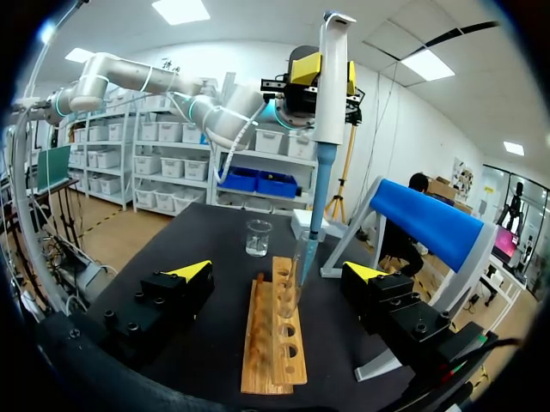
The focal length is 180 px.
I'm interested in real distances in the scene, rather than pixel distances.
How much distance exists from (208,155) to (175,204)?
78.1 centimetres

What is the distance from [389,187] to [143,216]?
2.518 meters

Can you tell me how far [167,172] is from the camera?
1.839 metres

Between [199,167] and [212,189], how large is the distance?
0.288m

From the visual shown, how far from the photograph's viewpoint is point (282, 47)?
187.0cm

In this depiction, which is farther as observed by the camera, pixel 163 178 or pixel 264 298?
pixel 163 178

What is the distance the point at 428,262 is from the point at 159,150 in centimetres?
428.3

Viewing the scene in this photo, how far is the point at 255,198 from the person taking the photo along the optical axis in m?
2.212

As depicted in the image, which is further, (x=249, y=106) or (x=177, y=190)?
(x=177, y=190)

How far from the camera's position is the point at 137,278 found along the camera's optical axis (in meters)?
0.270

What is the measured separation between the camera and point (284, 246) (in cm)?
53.9

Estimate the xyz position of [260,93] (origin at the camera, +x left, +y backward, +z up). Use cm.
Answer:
(3.8, -33.0, 22.4)

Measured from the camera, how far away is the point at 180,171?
6.133 ft

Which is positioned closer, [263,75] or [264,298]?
[264,298]

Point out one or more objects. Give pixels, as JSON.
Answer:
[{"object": "pipette", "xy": [328, 79]}, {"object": "glass test tube", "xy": [294, 276]}]

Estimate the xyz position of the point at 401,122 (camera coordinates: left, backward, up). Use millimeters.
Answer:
(-1992, -2242, 1283)

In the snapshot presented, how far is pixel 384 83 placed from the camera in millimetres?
2046

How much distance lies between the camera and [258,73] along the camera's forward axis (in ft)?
6.524
